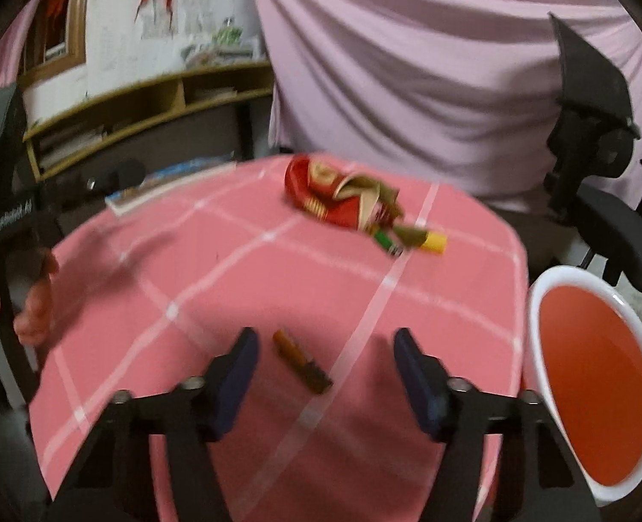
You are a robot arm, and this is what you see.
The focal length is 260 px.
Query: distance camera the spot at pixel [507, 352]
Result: about 0.131 m
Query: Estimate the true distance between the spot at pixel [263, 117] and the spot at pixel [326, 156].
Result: about 1.073 m
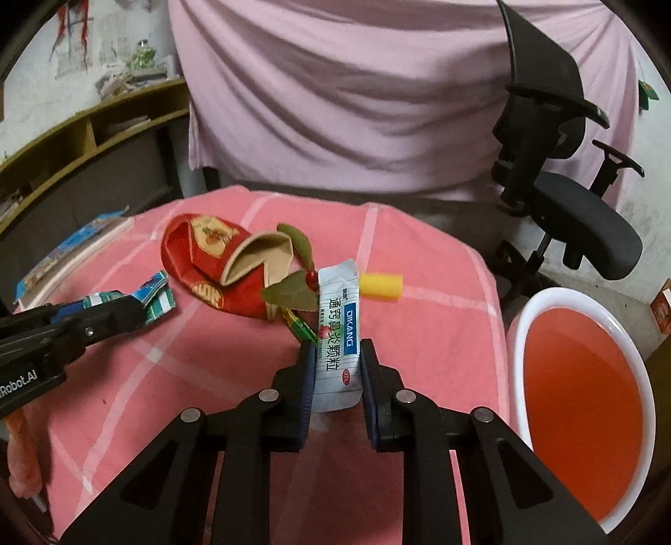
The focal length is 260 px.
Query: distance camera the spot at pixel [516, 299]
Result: about 0.654 m
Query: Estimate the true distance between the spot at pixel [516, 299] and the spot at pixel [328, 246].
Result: about 0.736 m
